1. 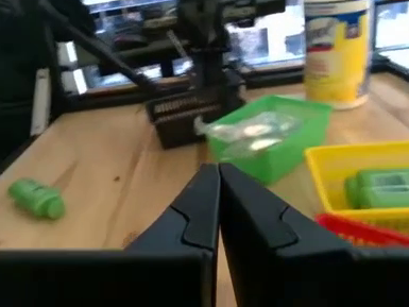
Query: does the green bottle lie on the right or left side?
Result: left
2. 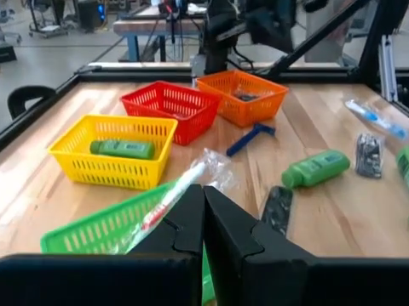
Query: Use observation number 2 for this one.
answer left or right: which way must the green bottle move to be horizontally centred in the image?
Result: left
